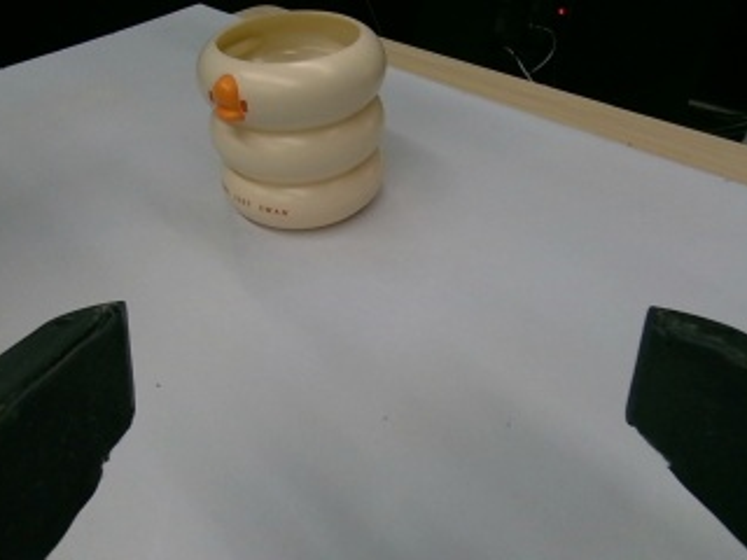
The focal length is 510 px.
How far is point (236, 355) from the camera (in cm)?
24.5
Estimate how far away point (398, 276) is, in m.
0.276
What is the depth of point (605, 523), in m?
0.181
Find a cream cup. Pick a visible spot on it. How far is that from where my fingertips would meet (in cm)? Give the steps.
Where the fingertips would meet: at (368, 309), depth ≈ 11.2 cm
Cream cup: at (292, 66), depth ≈ 24.3 cm
Forward = object depth - fingertip depth = 24.3 - 11.2 = 13.1 cm
Right of the fingertips ≈ -2.6 cm
Down from the fingertips ≈ -10.9 cm
Straight-line distance = √(forward² + right² + down²) = √(13.1² + (-2.6)² + (-10.9)²) = 17.2 cm
